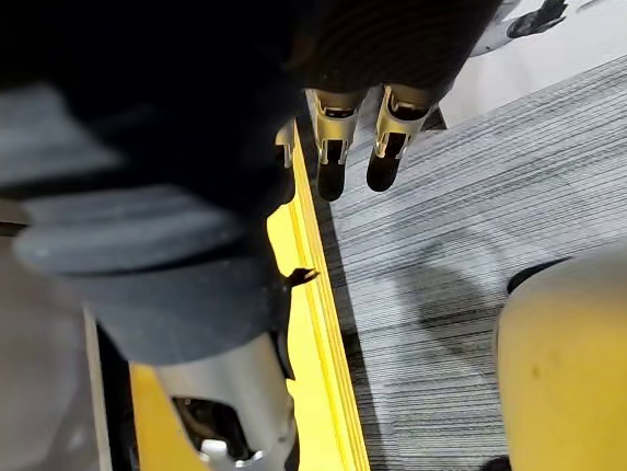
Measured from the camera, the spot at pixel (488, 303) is 54 centimeters away.
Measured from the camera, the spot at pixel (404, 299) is 60 centimeters away.
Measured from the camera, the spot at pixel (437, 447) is 55 centimeters away.
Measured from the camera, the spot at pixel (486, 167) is 55 centimeters away.
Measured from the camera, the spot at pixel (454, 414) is 54 centimeters away.
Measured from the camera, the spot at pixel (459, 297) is 56 centimeters away.
